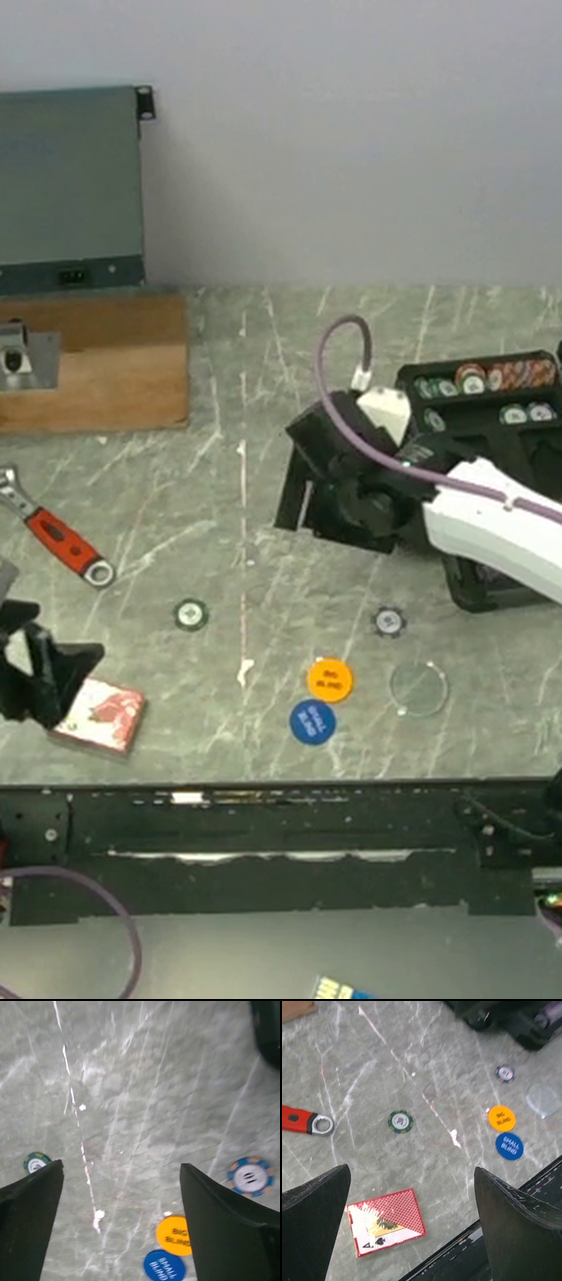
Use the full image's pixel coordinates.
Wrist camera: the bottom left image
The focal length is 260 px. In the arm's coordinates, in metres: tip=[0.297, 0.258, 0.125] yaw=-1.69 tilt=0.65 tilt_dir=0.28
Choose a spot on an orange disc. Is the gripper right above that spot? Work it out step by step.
Orange disc: pixel (173, 1234)
Where the gripper would land: (157, 1125)
Error right in the image ~ 0.019 m
Error up in the image ~ -0.121 m
Image right, in the arm's axes = (cos(yaw), sin(yaw)) = (cos(-1.69), sin(-1.69)) = (-0.119, -0.993)
Image up, in the arm's axes = (-sin(yaw), cos(yaw)) = (0.993, -0.119)
Move = error right * image right + error up * image up = 0.019 * (-0.119, -0.993) + (-0.121) * (0.993, -0.119) = (-0.122, -0.004) m
Goal = tip + move = (0.297, 0.258) + (-0.122, -0.004) = (0.175, 0.254) m
Length of the move = sqrt((-0.122)**2 + (-0.004)**2) = 0.122 m
Lined up (within 0.02 m)? 0.122 >= 0.02, so no
